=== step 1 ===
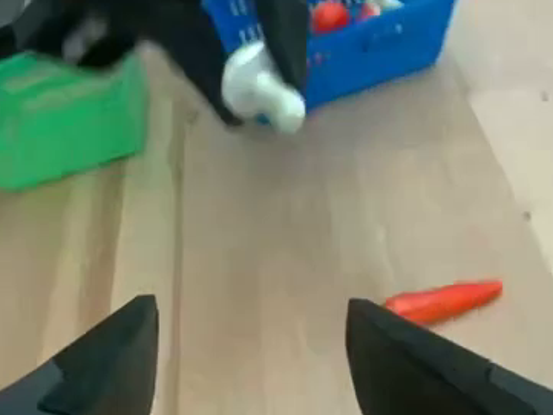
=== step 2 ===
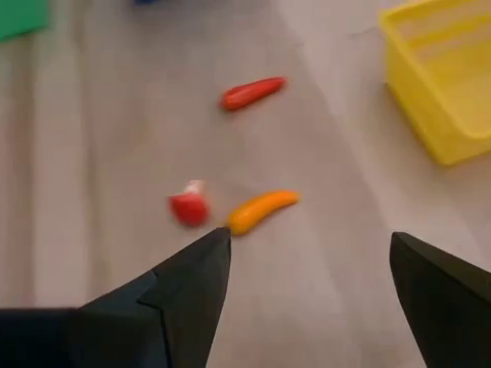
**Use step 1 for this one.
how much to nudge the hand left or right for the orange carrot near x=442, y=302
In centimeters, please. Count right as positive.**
9.6

